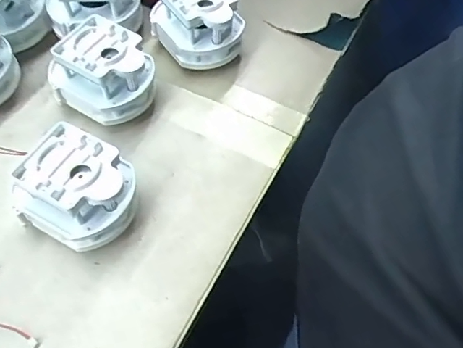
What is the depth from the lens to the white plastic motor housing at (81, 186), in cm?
27.2
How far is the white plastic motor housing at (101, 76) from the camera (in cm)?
31.7
